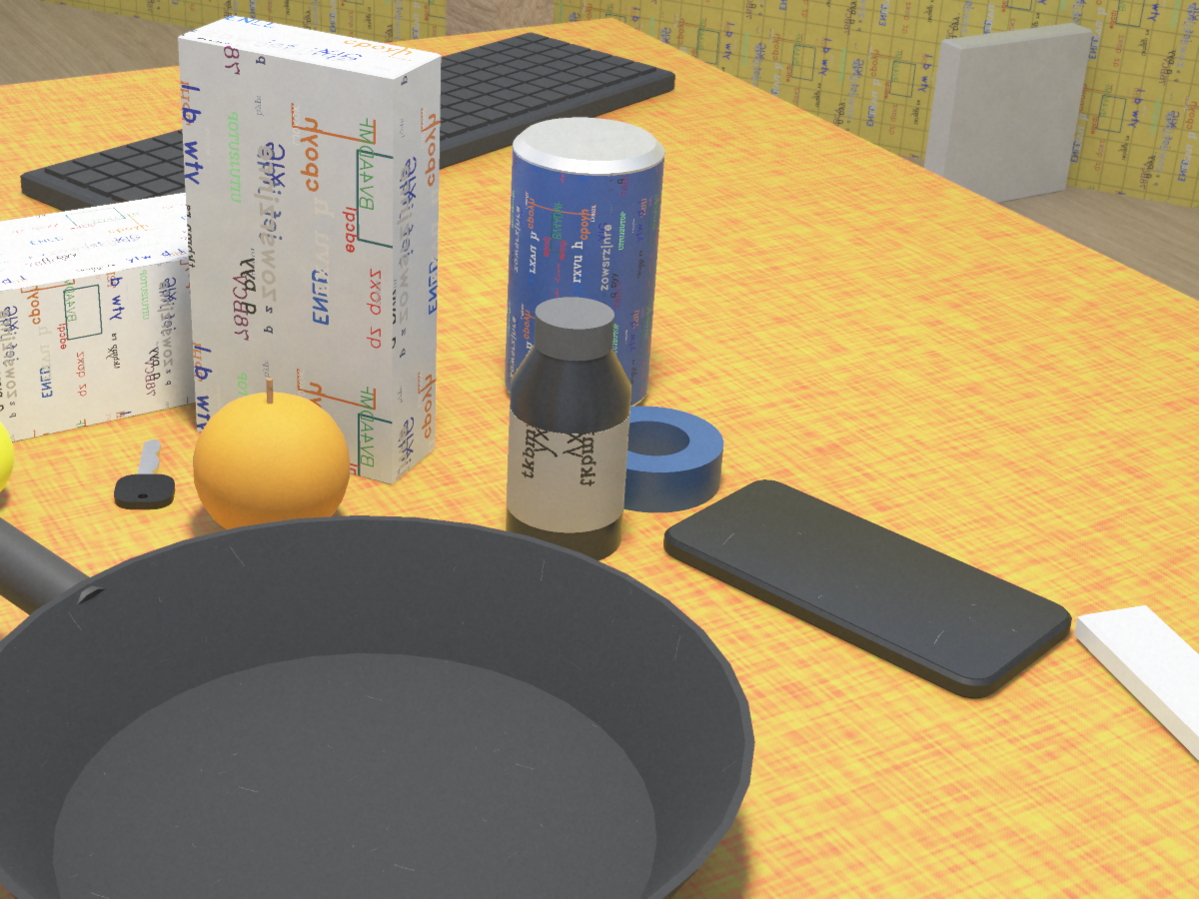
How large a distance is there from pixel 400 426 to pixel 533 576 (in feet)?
0.470

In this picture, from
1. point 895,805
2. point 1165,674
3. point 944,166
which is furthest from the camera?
point 944,166

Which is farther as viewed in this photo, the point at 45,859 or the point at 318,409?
the point at 318,409

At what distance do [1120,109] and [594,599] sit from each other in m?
2.997

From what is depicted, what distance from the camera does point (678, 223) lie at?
1.094m

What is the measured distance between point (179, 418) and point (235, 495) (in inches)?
5.21

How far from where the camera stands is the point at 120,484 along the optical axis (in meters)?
0.787

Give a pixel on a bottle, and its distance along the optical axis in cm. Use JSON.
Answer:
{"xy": [570, 431], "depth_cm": 72.9}

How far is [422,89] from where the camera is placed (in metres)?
0.748

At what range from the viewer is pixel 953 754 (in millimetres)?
660

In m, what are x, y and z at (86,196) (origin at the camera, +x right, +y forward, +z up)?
(-0.276, 1.043, 0.136)

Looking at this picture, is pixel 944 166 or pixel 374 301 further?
pixel 944 166

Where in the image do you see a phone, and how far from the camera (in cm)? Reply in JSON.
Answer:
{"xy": [871, 586], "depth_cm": 73.9}

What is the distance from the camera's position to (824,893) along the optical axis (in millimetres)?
593

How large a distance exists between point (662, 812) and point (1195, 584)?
275 mm

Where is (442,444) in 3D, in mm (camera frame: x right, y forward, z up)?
(-68, 841, 2)

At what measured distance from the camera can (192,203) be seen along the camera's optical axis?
0.789m

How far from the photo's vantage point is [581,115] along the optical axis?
1241 millimetres

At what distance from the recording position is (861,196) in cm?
115.0
